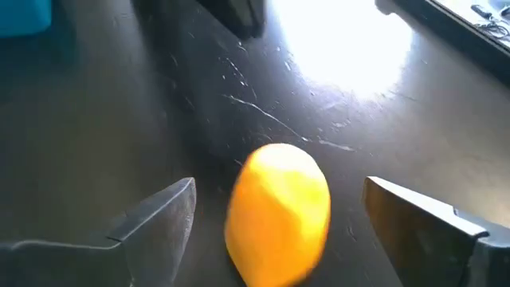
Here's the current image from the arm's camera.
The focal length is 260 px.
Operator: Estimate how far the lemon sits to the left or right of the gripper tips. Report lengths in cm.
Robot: left 0.3 cm
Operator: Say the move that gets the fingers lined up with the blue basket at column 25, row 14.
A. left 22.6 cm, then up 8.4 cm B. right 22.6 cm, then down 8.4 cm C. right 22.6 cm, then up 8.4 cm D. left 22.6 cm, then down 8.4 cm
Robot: A
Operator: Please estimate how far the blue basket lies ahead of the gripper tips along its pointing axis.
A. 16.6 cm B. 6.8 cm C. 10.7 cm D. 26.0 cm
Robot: A
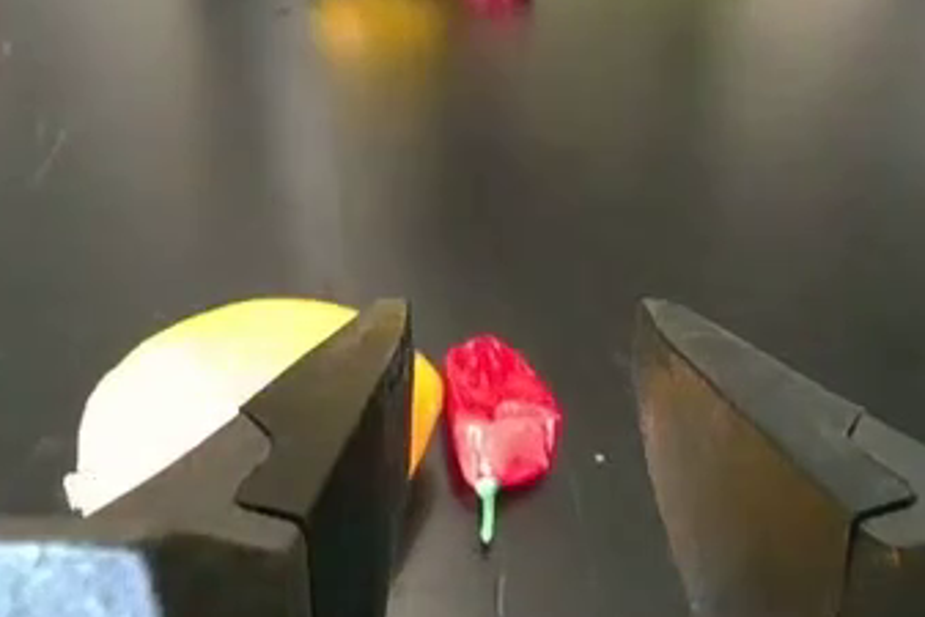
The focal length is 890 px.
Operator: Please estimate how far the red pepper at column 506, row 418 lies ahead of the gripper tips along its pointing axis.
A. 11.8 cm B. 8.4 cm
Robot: B
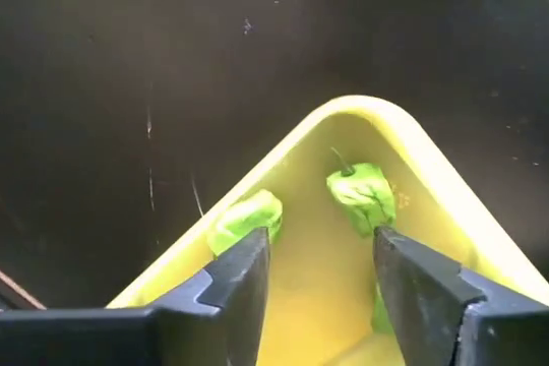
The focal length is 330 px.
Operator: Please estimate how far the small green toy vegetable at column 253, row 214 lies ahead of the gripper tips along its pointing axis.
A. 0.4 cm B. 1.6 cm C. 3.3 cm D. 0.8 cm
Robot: C
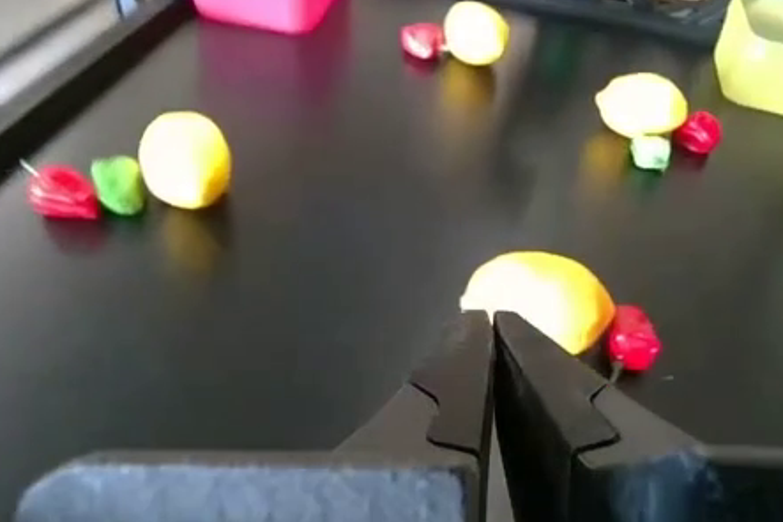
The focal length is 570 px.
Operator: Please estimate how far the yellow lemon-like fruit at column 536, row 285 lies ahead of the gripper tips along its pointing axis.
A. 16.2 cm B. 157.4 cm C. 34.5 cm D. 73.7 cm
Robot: A
